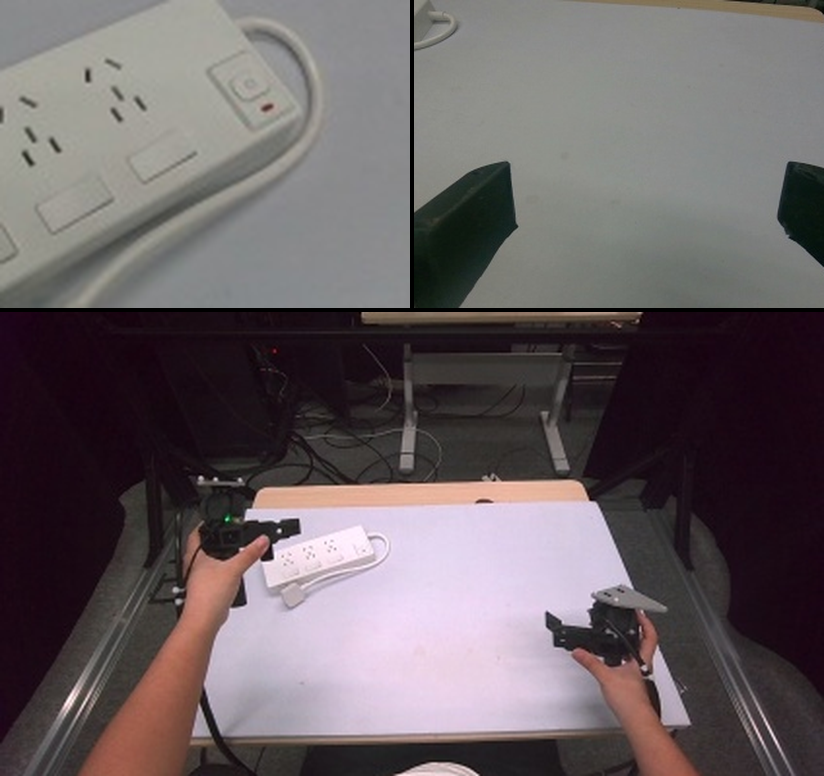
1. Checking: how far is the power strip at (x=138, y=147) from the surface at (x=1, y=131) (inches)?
2.3 in
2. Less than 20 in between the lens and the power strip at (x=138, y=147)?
Yes
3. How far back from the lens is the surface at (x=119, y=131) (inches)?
11.9 in
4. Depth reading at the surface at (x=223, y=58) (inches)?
13.1 in
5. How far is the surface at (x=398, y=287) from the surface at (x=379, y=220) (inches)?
1.3 in
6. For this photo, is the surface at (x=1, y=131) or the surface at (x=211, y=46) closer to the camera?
The surface at (x=1, y=131)
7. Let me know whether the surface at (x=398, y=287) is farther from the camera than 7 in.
Yes
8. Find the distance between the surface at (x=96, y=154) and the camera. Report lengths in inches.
11.6 in
